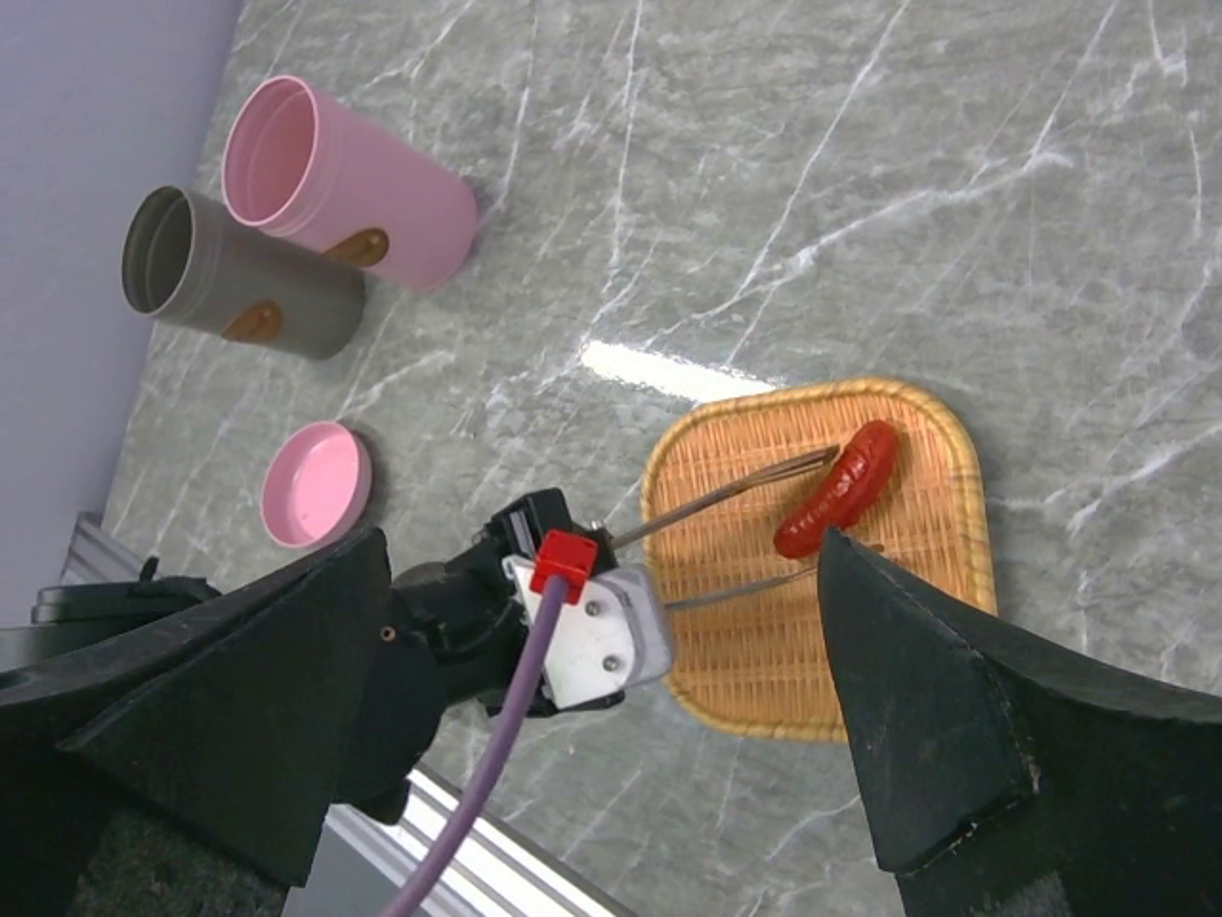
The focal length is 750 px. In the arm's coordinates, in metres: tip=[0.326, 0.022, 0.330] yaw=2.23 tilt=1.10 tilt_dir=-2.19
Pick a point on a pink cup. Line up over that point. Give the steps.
Pink cup: pixel (316, 176)
Spot straight below the gripper: (905, 559)
Offset right in the picture: about -0.327 m
Offset up in the picture: about 0.249 m
Picture right, in the arm's axes = (cos(yaw), sin(yaw)) = (cos(2.23), sin(2.23)) = (-0.612, 0.790)
Picture up, in the arm's axes = (-sin(yaw), cos(yaw)) = (-0.790, -0.612)
Move = offset right * picture right + offset up * picture up = -0.327 * (-0.612, 0.790) + 0.249 * (-0.790, -0.612) = (0.003, -0.411) m
Goal = tip + move = (0.326, 0.022) + (0.003, -0.411) = (0.329, -0.389) m
Length of the move = sqrt(0.003^2 + (-0.411)^2) = 0.411 m
Lined up before the move (within 0.02 m)? 0.411 >= 0.02, so no
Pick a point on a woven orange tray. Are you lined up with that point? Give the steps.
Woven orange tray: pixel (753, 677)
Spot straight below the gripper: (905, 559)
Offset right in the picture: about -0.087 m
Offset up in the picture: about -0.068 m
Picture right, in the arm's axes = (cos(yaw), sin(yaw)) = (cos(2.23), sin(2.23)) = (-0.612, 0.790)
Picture up, in the arm's axes = (-sin(yaw), cos(yaw)) = (-0.790, -0.612)
Move = offset right * picture right + offset up * picture up = -0.087 * (-0.612, 0.790) + (-0.068) * (-0.790, -0.612) = (0.107, -0.027) m
Goal = tip + move = (0.326, 0.022) + (0.107, -0.027) = (0.433, -0.005) m
Length of the move = sqrt(0.107^2 + (-0.027)^2) = 0.110 m
Lined up (within 0.02 m)? 0.110 >= 0.02, so no
